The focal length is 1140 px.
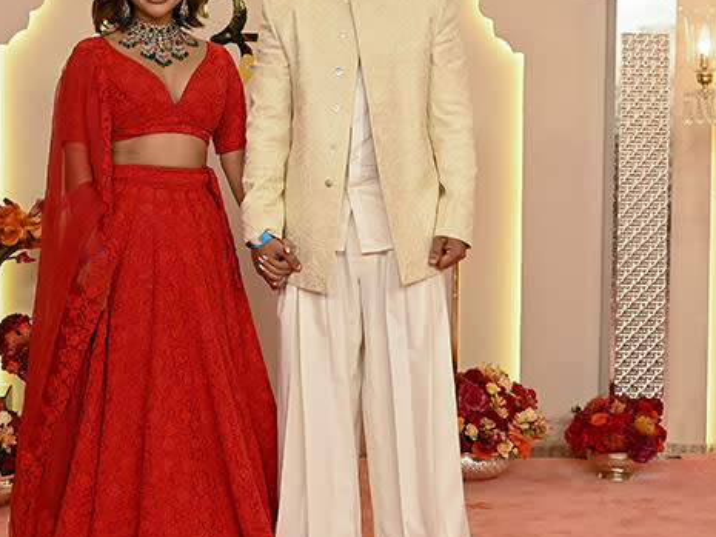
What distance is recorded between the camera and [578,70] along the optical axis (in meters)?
4.45

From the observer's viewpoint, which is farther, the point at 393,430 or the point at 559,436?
the point at 559,436

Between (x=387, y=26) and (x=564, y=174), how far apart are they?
5.98 feet

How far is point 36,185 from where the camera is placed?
4247mm

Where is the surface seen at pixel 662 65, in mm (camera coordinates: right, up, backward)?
(1169, 781, -4382)

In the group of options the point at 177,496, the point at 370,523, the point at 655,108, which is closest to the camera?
the point at 177,496

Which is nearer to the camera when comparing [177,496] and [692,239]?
[177,496]

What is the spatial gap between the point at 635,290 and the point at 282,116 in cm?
205

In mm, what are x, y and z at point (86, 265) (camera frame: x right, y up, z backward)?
(-655, 7, -2719)

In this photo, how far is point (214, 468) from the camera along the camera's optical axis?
2.73 meters

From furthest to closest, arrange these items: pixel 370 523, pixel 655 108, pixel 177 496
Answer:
pixel 655 108 > pixel 370 523 > pixel 177 496

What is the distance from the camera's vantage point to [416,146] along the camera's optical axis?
9.24 feet

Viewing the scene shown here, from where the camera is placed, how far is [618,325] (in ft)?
14.5

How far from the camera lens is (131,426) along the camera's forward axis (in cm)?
271

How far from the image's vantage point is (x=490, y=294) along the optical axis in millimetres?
4472

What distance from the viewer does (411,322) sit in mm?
2826

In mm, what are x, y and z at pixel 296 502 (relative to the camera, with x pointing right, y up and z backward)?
(-154, -584, -2852)

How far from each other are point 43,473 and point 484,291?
217cm

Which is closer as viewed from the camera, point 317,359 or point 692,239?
point 317,359

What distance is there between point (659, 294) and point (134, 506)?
245 centimetres

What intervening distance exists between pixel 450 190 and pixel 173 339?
78cm

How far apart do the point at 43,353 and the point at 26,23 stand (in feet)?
6.32

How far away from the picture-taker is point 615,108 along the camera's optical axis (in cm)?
437
